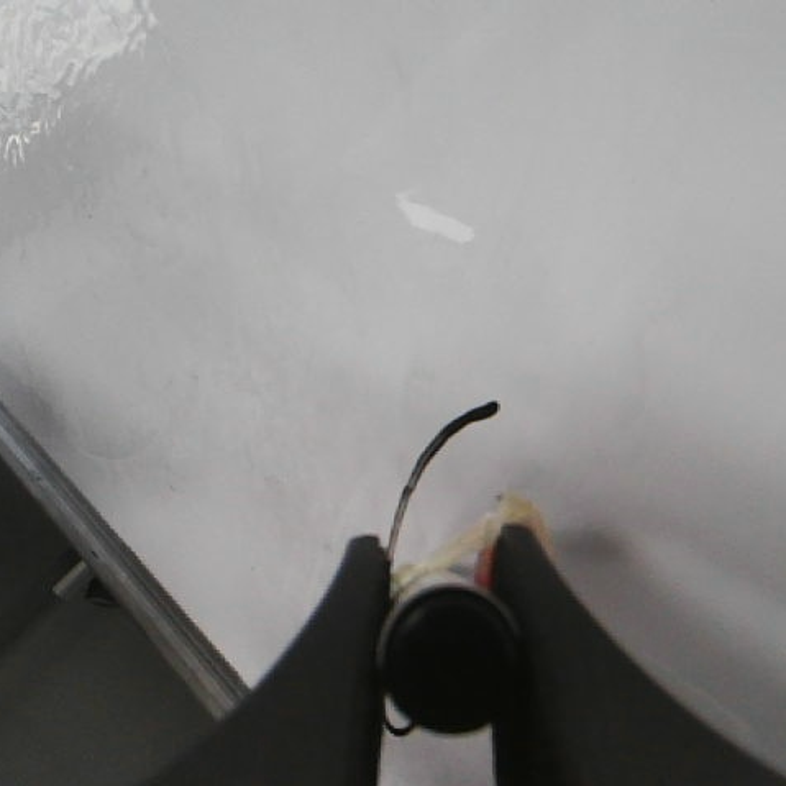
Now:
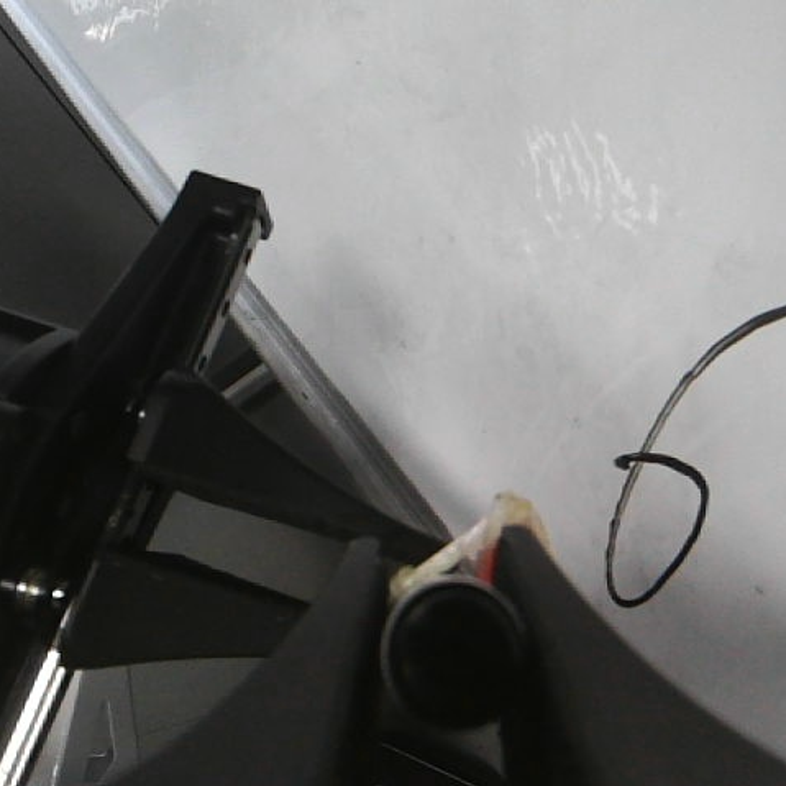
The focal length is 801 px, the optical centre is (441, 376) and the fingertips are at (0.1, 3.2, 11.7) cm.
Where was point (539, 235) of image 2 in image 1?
[265, 368]
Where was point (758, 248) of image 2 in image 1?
[436, 360]
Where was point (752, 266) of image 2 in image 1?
[434, 377]
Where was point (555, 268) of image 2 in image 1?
[283, 397]
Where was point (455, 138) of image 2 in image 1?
[182, 281]
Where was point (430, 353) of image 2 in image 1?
[195, 493]
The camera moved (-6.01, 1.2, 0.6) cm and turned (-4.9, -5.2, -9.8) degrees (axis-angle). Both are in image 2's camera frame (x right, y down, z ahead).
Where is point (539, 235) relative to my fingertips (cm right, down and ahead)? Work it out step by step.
Same point in image 1: (265, 368)
Lens distortion: small
With the camera's turn undone = (265, 368) rotated by (4.9, 5.2, 9.8) degrees = (348, 277)
Parallax in x = 348 - 539 = -191 px
Pixels from centre = 348 - 441 = -93 px
Depth = (focal length * move right - pixels from centre * move ahead) / parallax = (801 * (-6.01) - (-93) * 0.6) / (-191) = (-4814.01 - (-55.8)) / (-191) = -4758.21 / (-191) = 24.9 cm
Right of the camera = (x - centre x) * depth / focal length = (539 - 441) * 24.9 / 801 = 3.0 cm
Down from the camera = (y - centre y) * depth / focal length = (235 - 376) * 24.9 / 801 = -4.4 cm
From the fingertips = (right, down, depth) - fingertips = (3.0, -4.4, 24.9) - (0.1, 3.2, 11.7) = (2.9, -7.6, 13.2) cm
Would closing now pinch that exact spot? no
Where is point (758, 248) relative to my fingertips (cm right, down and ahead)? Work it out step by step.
Same point in image 1: (436, 360)
Lens distortion: small
With the camera's turn undone = (436, 360) rotated by (4.9, 5.2, 9.8) degrees = (517, 297)
Parallax in x = 517 - 758 = -241 px
Pixels from centre = 517 - 441 = 76 px
Depth = (focal length * move right - pixels from centre * move ahead) / parallax = (801 * (-6.01) - 76 * 0.6) / (-241) = (-4814.01 - 45.6) / (-241) = -4859.61 / (-241) = 20.2 cm
Right of the camera = (x - centre x) * depth / focal length = (758 - 441) * 20.2 / 801 = 8.0 cm
Down from the camera = (y - centre y) * depth / focal length = (248 - 376) * 20.2 / 801 = -3.2 cm
From the fingertips = (right, down, depth) - fingertips = (8.0, -3.2, 20.2) - (0.1, 3.2, 11.7) = (7.9, -6.4, 8.5) cm
Would closing now pinch that exact spot? no
